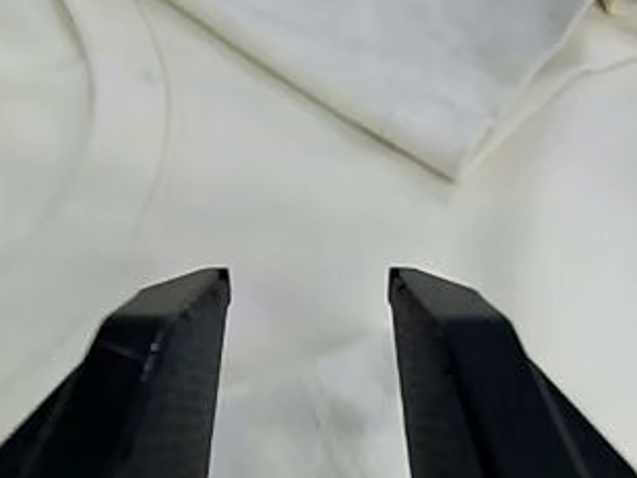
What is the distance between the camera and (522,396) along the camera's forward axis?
0.211ft

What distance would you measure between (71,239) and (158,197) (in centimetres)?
2.3

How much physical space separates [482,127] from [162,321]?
128 millimetres

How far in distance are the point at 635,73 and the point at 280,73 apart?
11.4cm

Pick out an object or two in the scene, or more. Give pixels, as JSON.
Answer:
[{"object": "folded sleeve", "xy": [482, 5]}]

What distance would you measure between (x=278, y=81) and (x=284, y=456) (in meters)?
0.111

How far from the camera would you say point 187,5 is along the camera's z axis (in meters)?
0.193

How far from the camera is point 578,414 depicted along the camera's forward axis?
6.4cm

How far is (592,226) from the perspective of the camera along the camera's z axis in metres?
0.166

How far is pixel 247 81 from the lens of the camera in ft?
0.607

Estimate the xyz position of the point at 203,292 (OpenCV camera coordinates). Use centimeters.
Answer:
(-1.7, 0.8, 9.2)

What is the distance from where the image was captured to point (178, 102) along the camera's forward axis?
6.95 inches

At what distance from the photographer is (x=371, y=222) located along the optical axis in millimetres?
162

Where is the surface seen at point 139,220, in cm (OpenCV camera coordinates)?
(-4.4, -0.5, 15.5)

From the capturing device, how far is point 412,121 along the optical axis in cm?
17.6
